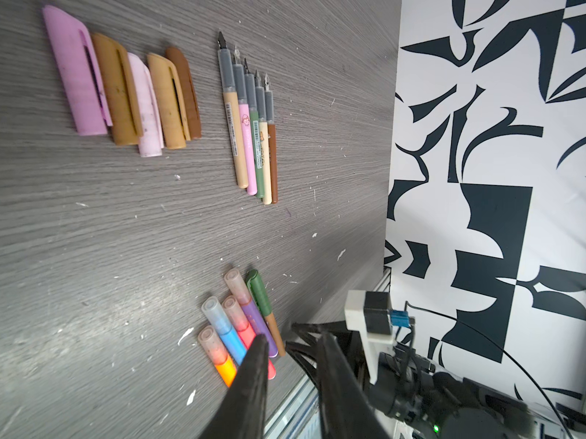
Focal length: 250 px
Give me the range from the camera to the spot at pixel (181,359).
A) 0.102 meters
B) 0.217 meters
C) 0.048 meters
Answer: B
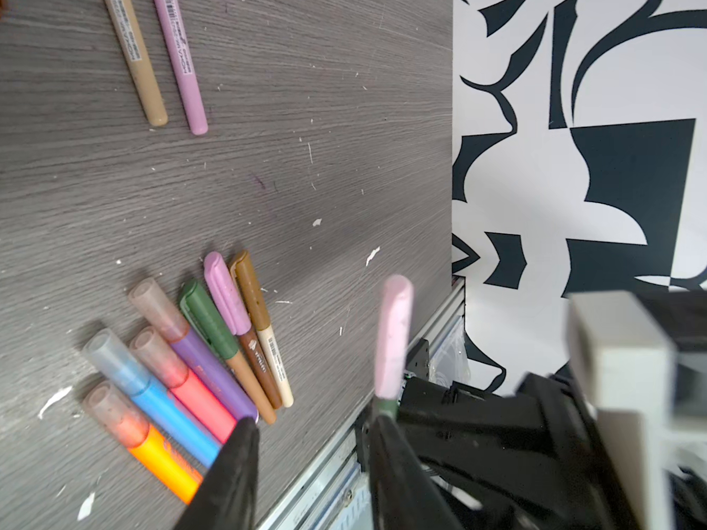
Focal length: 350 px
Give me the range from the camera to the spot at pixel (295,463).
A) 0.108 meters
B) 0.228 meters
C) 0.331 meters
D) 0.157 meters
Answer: C
